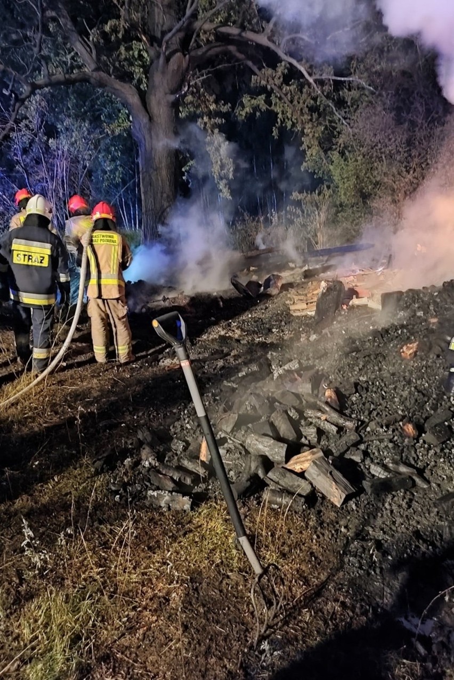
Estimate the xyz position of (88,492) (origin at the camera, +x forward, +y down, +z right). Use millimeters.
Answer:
(3533, 1183, -1068)

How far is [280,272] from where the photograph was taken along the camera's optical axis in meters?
9.79

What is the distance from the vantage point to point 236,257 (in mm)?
10352

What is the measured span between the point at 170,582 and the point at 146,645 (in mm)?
386

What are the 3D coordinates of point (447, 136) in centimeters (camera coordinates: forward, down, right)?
(1269, -565, 611)

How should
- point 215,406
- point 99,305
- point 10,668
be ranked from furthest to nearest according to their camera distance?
point 99,305 > point 215,406 > point 10,668

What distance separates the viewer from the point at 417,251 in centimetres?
875

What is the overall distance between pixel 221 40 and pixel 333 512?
1266cm

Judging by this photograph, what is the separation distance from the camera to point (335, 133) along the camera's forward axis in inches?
536

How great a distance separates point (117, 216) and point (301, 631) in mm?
16900

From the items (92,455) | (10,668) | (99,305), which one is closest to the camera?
(10,668)

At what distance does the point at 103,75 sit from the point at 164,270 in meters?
5.13

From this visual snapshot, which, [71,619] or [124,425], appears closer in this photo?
[71,619]

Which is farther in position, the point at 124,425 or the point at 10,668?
the point at 124,425

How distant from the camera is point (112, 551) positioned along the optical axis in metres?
3.02

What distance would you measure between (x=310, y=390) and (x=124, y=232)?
12.1 m

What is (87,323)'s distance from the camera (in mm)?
7340

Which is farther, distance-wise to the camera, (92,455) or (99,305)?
(99,305)

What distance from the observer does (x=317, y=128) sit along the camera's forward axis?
1269cm

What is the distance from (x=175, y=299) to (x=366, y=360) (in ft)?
13.6

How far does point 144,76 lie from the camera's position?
481 inches

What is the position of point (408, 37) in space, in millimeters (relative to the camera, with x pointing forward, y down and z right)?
(11359, -7521, 4518)

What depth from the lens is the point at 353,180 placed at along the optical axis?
44.6ft
